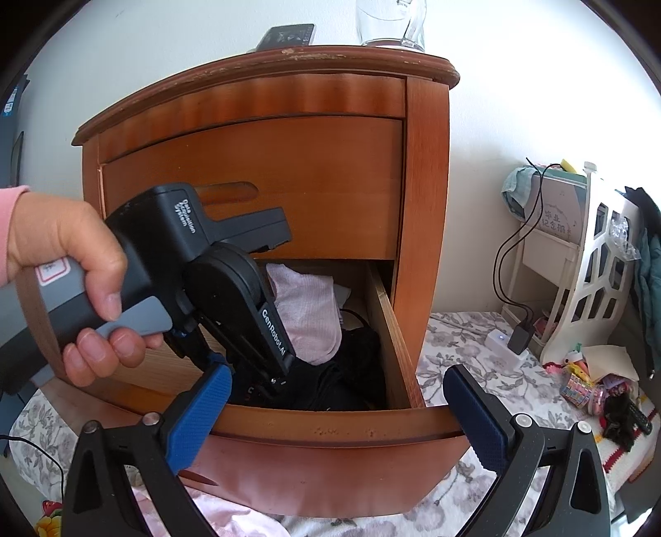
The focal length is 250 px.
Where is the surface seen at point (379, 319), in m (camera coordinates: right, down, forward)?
(0.045, 0.031, 0.260)

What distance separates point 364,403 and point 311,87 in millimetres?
298

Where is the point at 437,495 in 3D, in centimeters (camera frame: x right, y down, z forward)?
(13.8, 28.2, 24.1)

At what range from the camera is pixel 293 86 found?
182 millimetres

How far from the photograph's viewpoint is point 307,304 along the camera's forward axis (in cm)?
29.5

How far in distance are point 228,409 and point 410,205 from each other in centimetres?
22.6

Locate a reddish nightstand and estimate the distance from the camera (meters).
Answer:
[288,174], 0.226 meters

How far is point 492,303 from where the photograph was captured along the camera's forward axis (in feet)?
2.28

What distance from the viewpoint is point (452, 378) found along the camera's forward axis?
98 millimetres

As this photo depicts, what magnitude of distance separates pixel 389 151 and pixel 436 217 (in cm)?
8.1

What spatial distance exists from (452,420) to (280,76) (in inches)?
11.64

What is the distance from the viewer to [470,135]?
49.1cm

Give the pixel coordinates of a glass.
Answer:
[393,24]

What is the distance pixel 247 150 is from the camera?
0.698 ft

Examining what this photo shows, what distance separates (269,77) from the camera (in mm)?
175

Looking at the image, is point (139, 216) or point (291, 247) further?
point (291, 247)

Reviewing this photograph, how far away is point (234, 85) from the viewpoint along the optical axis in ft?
0.58

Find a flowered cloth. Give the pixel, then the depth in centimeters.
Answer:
[454, 351], 52.3 centimeters

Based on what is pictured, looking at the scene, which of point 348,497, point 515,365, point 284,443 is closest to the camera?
point 284,443

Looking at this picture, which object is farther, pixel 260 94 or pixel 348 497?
pixel 260 94
